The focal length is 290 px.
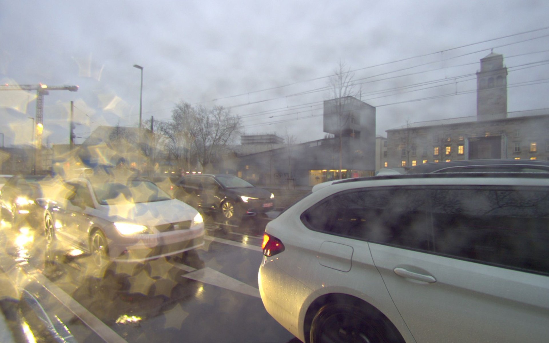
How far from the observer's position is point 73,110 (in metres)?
34.2

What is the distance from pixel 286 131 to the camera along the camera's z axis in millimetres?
26389

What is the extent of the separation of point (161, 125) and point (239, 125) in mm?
20260

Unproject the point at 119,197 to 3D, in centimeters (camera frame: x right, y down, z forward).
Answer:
(-332, 56, 625)

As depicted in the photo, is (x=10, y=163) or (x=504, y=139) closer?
(x=504, y=139)

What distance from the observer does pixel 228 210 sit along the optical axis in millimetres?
9191

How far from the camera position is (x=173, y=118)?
214 feet

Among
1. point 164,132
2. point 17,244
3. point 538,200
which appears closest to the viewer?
point 538,200

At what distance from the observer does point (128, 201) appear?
6.13m

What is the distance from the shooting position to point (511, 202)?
1572mm

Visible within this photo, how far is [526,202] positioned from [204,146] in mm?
77528

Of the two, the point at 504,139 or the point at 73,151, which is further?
the point at 504,139

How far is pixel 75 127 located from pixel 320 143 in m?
33.5

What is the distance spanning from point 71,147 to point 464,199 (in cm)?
4077

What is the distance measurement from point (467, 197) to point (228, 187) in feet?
31.5

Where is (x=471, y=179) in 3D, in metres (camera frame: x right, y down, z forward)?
(1.20, 0.05, 1.69)

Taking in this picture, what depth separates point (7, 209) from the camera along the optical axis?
930 centimetres

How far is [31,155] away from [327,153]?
41.5m

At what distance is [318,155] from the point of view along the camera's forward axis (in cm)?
4626

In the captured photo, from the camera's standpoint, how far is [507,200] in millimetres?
1582

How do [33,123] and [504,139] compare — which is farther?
[504,139]

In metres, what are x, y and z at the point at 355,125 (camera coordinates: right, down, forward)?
(13.06, -6.75, 43.87)

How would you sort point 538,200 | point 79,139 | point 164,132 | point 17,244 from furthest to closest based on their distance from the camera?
1. point 164,132
2. point 79,139
3. point 17,244
4. point 538,200
